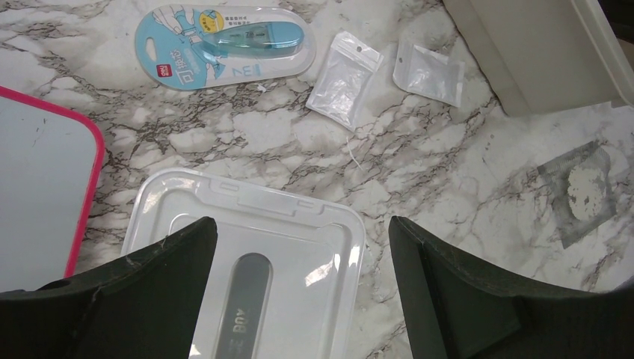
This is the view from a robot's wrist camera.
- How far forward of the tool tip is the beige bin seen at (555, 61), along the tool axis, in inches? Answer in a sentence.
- Ignoring sideways offset, the beige bin seen at (555, 61) is ahead of the fingertips along the gripper's pointing direction by 8.7 in.
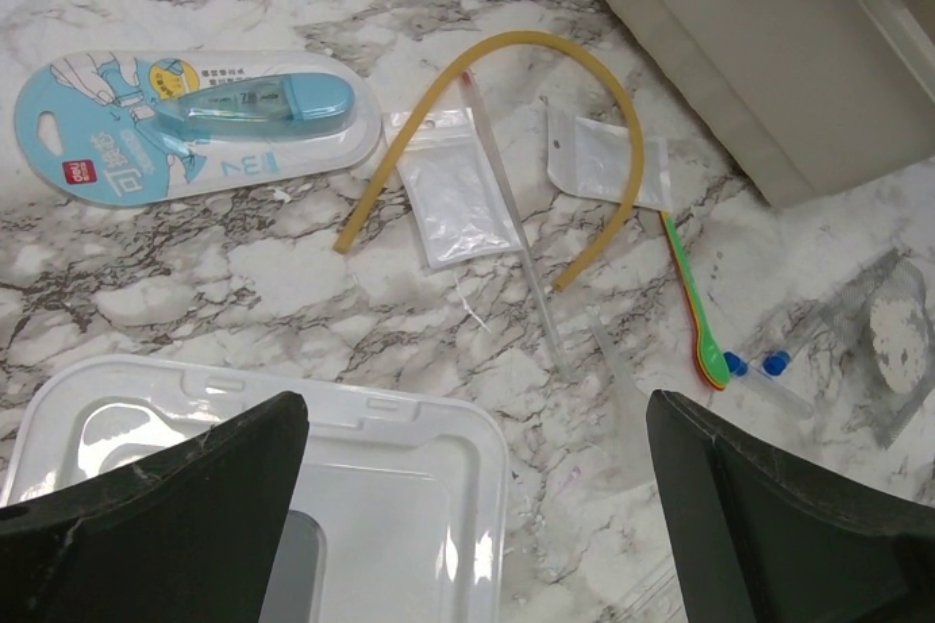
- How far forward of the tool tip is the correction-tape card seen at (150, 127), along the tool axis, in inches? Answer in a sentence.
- Ignoring sideways offset, the correction-tape card seen at (150, 127) is ahead of the fingertips along the gripper's pointing direction by 7.1 in.
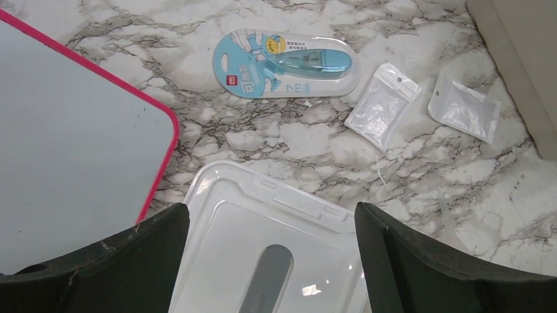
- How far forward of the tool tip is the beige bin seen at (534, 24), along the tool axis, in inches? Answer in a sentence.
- Ignoring sideways offset, the beige bin seen at (534, 24) is ahead of the fingertips along the gripper's pointing direction by 10.1 in.
